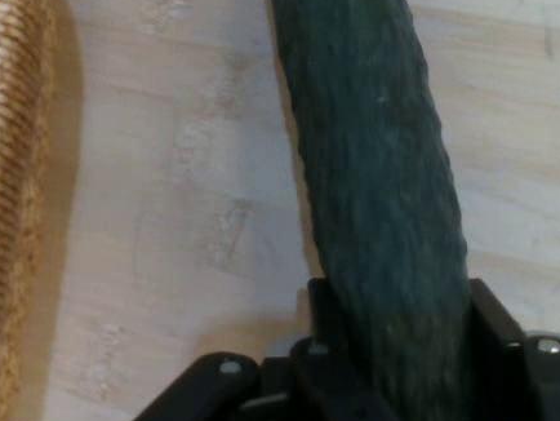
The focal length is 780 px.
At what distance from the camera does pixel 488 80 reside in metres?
0.243

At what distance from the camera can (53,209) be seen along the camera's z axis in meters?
0.257

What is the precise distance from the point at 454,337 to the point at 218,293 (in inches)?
3.96

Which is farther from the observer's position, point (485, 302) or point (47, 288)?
point (47, 288)

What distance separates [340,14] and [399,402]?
0.086 meters

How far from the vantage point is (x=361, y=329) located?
0.158m

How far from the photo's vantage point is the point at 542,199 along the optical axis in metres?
0.233

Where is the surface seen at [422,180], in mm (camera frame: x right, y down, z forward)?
(30, -6, 167)

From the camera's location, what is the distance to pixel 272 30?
25.9 centimetres

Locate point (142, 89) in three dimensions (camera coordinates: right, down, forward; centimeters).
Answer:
(-4.7, -4.1, 26.2)

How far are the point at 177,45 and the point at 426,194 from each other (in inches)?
5.09

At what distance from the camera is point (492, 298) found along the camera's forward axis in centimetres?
16.5

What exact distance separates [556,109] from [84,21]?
159 millimetres

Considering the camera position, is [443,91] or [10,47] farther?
[443,91]

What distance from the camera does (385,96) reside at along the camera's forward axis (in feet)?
0.561

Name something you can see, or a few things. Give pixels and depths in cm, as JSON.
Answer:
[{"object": "cucumber", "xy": [378, 204], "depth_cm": 16.4}]

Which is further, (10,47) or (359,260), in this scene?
(10,47)

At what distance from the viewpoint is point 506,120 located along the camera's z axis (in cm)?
23.9
